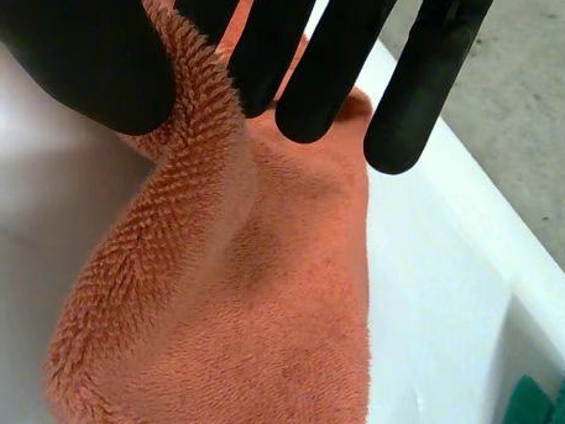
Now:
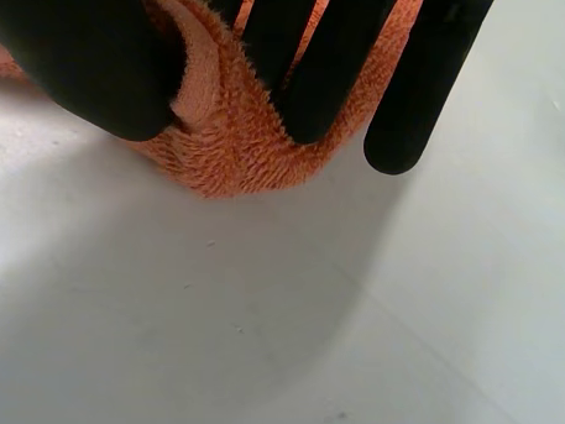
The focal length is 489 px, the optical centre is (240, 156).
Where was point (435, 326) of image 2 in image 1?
out of view
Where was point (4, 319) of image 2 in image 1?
out of view
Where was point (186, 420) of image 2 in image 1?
out of view
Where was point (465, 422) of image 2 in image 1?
out of view
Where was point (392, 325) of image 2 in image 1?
out of view
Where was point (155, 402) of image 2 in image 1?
out of view
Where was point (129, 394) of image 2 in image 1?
out of view
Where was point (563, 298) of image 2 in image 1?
out of view
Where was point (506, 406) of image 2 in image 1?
out of view
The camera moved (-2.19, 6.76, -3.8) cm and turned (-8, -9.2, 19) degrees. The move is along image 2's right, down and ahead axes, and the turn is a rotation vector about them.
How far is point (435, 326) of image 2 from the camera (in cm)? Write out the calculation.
Match in image 1: out of view, so can't triangulate
Estimated depth: about 13.5 cm
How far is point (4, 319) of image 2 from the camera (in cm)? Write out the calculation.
Match in image 1: out of view, so can't triangulate
Estimated depth: about 10.6 cm
